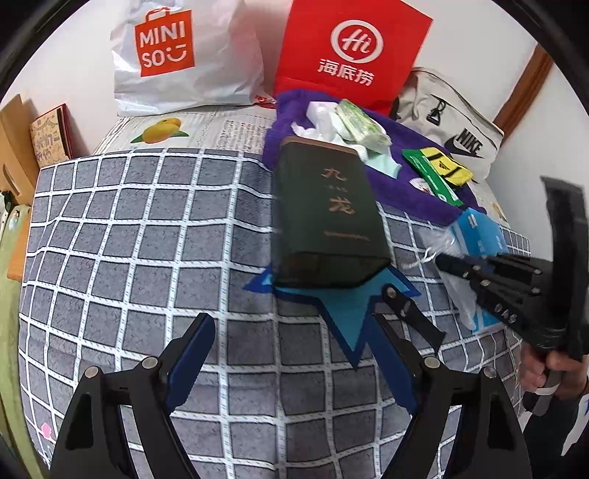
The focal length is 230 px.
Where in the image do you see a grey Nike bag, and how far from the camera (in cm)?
(453, 125), 31.9 cm

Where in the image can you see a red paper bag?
[353,52]

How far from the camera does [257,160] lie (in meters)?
0.22

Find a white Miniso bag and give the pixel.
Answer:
[184,55]

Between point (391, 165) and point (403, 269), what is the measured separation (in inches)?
5.87

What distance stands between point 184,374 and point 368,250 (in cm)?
12.6

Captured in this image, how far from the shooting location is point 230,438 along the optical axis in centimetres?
11.5

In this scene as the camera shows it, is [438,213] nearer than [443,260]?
No

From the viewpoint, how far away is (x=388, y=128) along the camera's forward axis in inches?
13.58

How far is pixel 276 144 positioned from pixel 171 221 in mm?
117

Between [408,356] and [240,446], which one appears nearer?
[408,356]

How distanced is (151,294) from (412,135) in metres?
0.47

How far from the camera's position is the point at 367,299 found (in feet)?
0.63

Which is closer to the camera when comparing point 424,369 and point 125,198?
point 424,369

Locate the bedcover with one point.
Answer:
(147,240)

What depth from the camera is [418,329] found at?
188 mm

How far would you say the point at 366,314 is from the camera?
0.19m

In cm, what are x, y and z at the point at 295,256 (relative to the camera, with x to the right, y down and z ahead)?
(0.3, 0.0, 13.5)

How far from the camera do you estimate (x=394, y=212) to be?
0.828 ft

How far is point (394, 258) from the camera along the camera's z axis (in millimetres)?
221

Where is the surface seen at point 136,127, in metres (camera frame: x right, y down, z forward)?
(-0.232, -0.193, 0.240)

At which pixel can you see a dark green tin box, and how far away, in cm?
[328, 217], 14.6 cm
